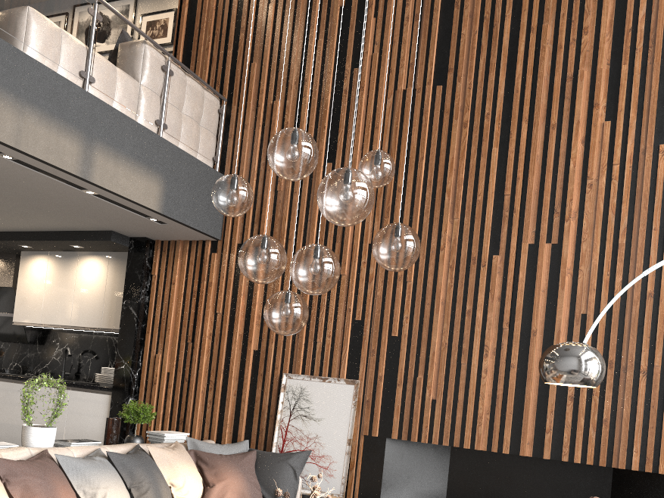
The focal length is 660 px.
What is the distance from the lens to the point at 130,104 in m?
5.39

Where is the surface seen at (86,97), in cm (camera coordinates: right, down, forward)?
(-172, -104, 487)

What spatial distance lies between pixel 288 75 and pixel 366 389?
3.00 meters

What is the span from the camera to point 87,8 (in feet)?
16.5

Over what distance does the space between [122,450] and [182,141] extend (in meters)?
2.78

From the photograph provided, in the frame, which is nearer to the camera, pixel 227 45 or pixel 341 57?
pixel 341 57

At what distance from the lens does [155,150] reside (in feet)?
18.1

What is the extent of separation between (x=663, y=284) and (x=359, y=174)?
3.02 m

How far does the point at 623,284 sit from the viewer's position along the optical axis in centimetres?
483

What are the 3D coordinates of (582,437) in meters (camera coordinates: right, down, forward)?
(1.82, 1.35, 4.66)

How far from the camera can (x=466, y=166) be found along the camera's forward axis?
554 centimetres

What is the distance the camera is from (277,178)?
246 inches

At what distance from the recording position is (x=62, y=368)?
728 cm

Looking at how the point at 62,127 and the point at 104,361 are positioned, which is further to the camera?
the point at 104,361

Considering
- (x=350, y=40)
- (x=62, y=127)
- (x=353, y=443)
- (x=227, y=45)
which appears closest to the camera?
(x=62, y=127)

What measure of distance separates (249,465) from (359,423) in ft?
3.24

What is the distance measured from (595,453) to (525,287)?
133 centimetres

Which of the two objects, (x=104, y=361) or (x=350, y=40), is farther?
(x=104, y=361)

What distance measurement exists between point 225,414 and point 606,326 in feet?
10.8

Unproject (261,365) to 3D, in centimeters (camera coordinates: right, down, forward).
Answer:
(-63, 104, 585)

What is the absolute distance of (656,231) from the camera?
190 inches

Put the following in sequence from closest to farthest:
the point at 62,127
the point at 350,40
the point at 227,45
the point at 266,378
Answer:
the point at 62,127
the point at 266,378
the point at 350,40
the point at 227,45

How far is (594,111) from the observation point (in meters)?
5.20
